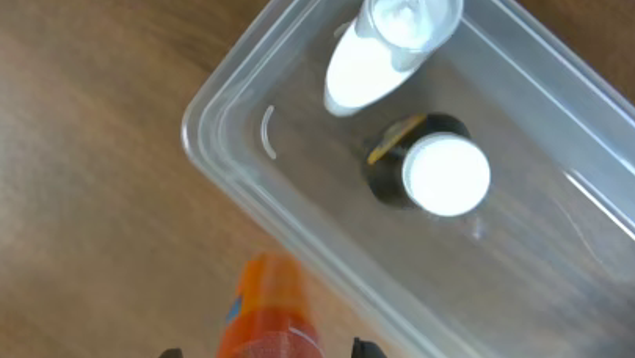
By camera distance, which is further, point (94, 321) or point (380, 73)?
point (94, 321)

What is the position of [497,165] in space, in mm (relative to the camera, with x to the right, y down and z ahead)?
(105, -8, 319)

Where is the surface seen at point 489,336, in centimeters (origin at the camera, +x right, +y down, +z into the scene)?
(10.5, 9.8, 33.0)

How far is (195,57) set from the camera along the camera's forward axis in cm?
31.0

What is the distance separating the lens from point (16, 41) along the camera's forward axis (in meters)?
0.305

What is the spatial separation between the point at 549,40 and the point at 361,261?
165 millimetres

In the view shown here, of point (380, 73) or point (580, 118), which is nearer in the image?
point (380, 73)

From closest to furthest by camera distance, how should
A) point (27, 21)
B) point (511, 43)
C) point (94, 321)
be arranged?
point (511, 43) < point (27, 21) < point (94, 321)

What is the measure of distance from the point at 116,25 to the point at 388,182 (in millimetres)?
195

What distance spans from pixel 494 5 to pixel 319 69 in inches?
4.74

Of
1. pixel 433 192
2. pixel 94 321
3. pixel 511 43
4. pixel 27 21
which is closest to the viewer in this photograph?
pixel 433 192

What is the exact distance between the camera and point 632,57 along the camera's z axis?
1.035 feet

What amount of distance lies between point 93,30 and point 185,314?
19.2 centimetres

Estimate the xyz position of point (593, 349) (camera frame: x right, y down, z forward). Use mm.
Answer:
(166, 104, 332)

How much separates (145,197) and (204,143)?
0.121 m

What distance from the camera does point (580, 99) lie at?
0.231m

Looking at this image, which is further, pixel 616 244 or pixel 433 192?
pixel 616 244

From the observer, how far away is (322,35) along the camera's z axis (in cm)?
30.9

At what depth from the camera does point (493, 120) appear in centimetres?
31.7

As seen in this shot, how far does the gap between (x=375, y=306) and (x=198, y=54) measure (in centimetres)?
19.3

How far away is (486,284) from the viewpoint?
32.6 centimetres

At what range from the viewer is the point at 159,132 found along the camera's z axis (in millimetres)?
313

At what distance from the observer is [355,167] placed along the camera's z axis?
318mm
